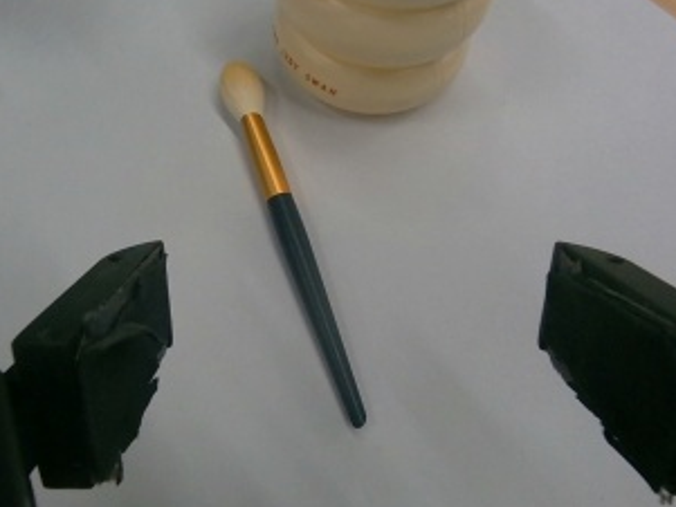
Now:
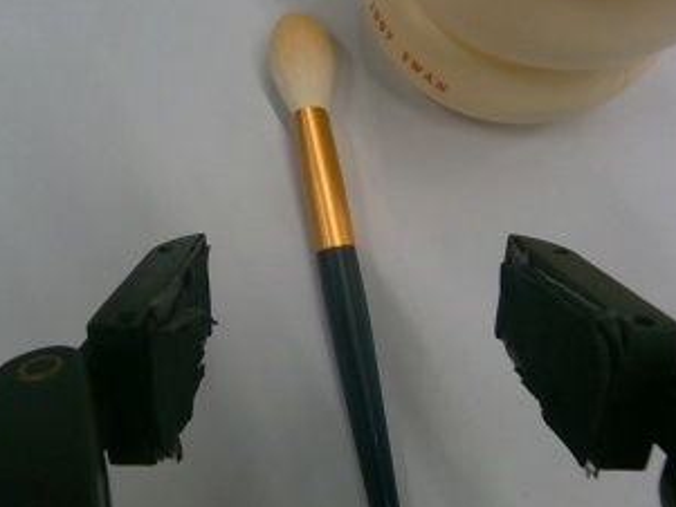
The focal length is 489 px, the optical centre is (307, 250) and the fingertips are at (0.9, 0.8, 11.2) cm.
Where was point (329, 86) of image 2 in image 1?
[262, 104]
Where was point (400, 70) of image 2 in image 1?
[306, 88]
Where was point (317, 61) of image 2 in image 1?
[253, 87]
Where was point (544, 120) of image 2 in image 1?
[405, 107]
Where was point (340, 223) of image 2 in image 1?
[280, 181]
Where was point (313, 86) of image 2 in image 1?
[251, 101]
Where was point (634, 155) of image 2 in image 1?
[467, 128]
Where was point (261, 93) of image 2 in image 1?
[216, 116]
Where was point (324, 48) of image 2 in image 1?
[256, 81]
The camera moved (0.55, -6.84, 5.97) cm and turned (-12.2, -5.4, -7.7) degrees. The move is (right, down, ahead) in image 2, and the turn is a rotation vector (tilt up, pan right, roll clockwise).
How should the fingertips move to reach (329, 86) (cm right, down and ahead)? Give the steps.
In image 1: (262, 104)
Lens distortion: small
Corrected for the turn = (262, 104) rotated by (12.2, 5.4, 7.7) degrees = (335, -20)
Shift in y = -20 - 86 = -106 px
Pixels from centre = -20 - 250 = -270 px
Depth = (focal length × move down - pixels from centre × move ahead) / shift = (489 × (-6.84) - (-270) × 5.97) / (-106) = (-3344.76 - (-1611.9)) / (-106) = -1732.86 / (-106) = 16.3 cm
Right of the camera = (x - centre x) × depth / focal length = (329 - 307) × 16.3 / 489 = 0.7 cm
Down from the camera = (y - centre y) × depth / focal length = (86 - 250) × 16.3 / 489 = -5.5 cm
Offset = (right, down, depth) - fingertips = (0.7, -5.5, 16.3) - (0.9, 0.8, 11.2) = (-0.2, -6.3, 5.1) cm
Between the fingers? no
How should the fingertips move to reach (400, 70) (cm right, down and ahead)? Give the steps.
In image 1: (306, 88)
Lens distortion: small
Corrected for the turn = (306, 88) rotated by (12.2, 5.4, 7.7) degrees = (386, -35)
Shift in y = -35 - 70 = -105 px
Pixels from centre = -35 - 250 = -285 px
Depth = (focal length × move down - pixels from centre × move ahead) / shift = (489 × (-6.84) - (-285) × 5.97) / (-105) = (-3344.76 - (-1701.45)) / (-105) = -1643.31 / (-105) = 15.7 cm
Right of the camera = (x - centre x) × depth / focal length = (400 - 307) × 15.7 / 489 = 3.0 cm
Down from the camera = (y - centre y) × depth / focal length = (70 - 250) × 15.7 / 489 = -5.8 cm
Offset = (right, down, depth) - fingertips = (3.0, -5.8, 15.7) - (0.9, 0.8, 11.2) = (2.1, -6.6, 4.5) cm
Between the fingers? no
